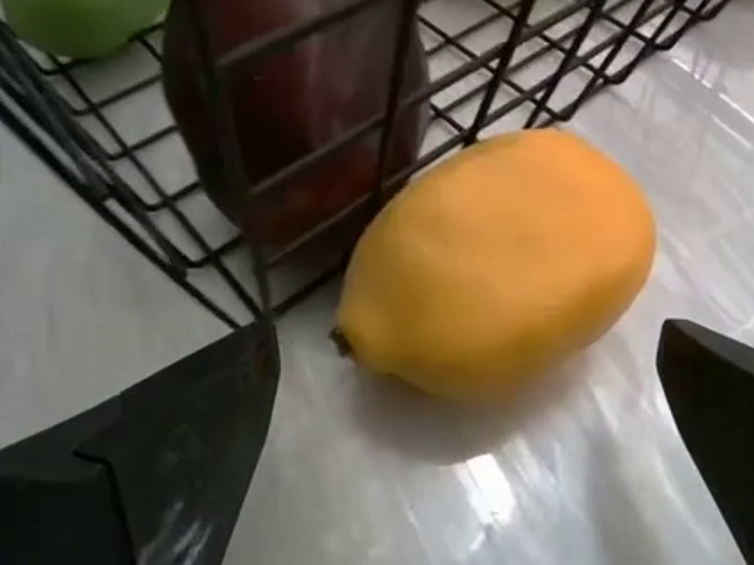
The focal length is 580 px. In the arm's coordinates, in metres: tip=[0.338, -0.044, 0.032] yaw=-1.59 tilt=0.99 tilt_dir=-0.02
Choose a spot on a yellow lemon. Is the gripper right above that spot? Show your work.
Yellow lemon: at (498, 265)
Spot straight below the gripper: (469, 349)
Offset right in the picture ~ 0.006 m
Offset up in the picture ~ 0.015 m
Picture right, in the arm's axes = (cos(yaw), sin(yaw)) = (cos(-1.59), sin(-1.59)) = (-0.019, -1.000)
Picture up, in the arm's axes = (-sin(yaw), cos(yaw)) = (1.000, -0.019)
Move = offset right * picture right + offset up * picture up = 0.006 * (-0.019, -1.000) + 0.015 * (1.000, -0.019) = (0.015, -0.006) m
Goal = tip + move = (0.338, -0.044) + (0.015, -0.006) = (0.353, -0.050) m
Length of the move = sqrt(0.015**2 + (-0.006)**2) = 0.016 m
Lined up (within 0.02 m)? 0.016 < 0.02, so yes
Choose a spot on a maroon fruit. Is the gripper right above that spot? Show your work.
Maroon fruit: at (286, 89)
Spot straight below the gripper: (469, 349)
Offset right in the picture ~ -0.037 m
Offset up in the picture ~ 0.044 m
Picture right, in the arm's axes = (cos(yaw), sin(yaw)) = (cos(-1.59), sin(-1.59)) = (-0.019, -1.000)
Picture up, in the arm's axes = (-sin(yaw), cos(yaw)) = (1.000, -0.019)
Move = offset right * picture right + offset up * picture up = -0.037 * (-0.019, -1.000) + 0.044 * (1.000, -0.019) = (0.045, 0.036) m
Goal = tip + move = (0.338, -0.044) + (0.045, 0.036) = (0.383, -0.008) m
Length of the move = sqrt(0.045**2 + 0.036**2) = 0.058 m
Lined up (within 0.02 m)? 0.058 >= 0.02, so no
